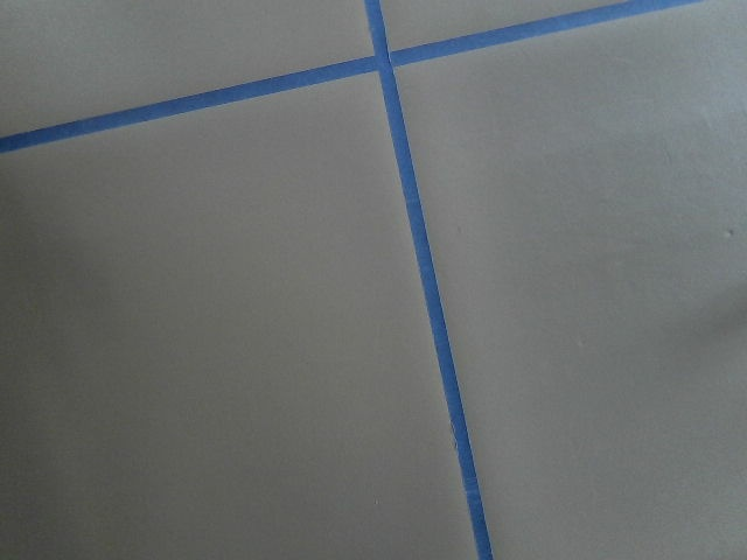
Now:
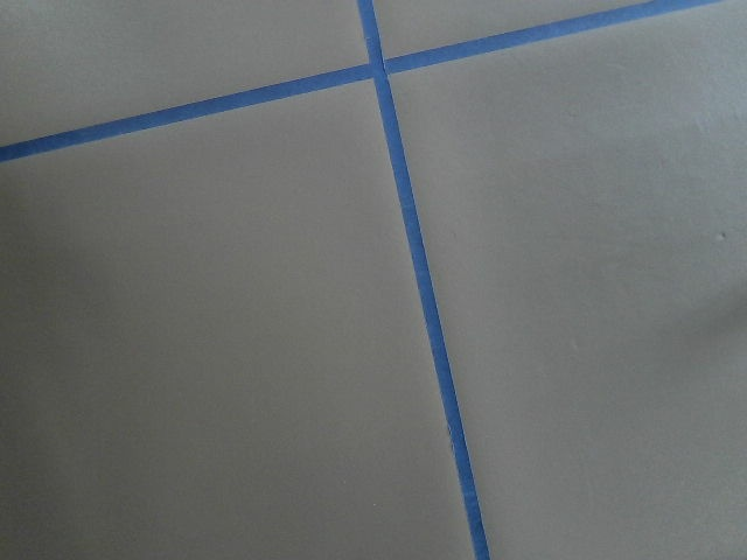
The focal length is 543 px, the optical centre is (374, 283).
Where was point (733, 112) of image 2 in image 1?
[742, 108]
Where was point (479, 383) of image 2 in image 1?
[483, 380]
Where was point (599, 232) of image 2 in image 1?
[605, 229]
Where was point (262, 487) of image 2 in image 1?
[263, 483]
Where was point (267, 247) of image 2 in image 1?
[270, 242]
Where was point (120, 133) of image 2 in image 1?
[121, 125]
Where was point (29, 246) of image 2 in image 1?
[28, 239]
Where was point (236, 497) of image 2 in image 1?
[237, 494]
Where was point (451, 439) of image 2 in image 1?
[454, 436]
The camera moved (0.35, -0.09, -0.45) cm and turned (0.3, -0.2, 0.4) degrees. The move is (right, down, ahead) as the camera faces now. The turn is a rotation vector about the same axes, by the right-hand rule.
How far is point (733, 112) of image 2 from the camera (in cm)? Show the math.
Match in image 1: (742, 108)
Lens distortion: small
Without the rotation = (742, 108) rotated by (-0.3, 0.2, -0.4) degrees = (743, 108)
Parallax in x = 743 - 733 = 10 px
Pixels from centre = 743 - 374 = 369 px
Depth = (focal length * move right - pixels from centre * move ahead) / parallax = (543 * 0.35 - 369 * (-0.45)) / 10 = (190.05 - (-166.05)) / 10 = 356.1 / 10 = 35.6 cm
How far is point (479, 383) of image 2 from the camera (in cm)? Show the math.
Match in image 1: (483, 380)
Lens distortion: small
Without the rotation = (483, 380) rotated by (-0.3, 0.2, -0.4) degrees = (486, 382)
Parallax in x = 486 - 479 = 7 px, too small to triangulate
Depth: about 37.7 cm
